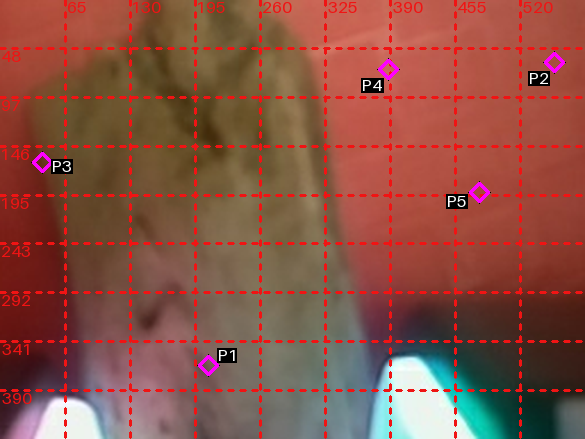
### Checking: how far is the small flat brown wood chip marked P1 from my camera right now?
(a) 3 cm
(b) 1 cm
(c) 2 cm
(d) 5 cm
d

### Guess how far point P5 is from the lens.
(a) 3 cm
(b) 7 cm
b

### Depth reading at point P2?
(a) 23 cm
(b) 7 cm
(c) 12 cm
b

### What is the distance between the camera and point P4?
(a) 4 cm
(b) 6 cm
b

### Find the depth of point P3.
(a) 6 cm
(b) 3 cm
a

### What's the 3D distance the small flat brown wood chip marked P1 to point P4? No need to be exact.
3 cm

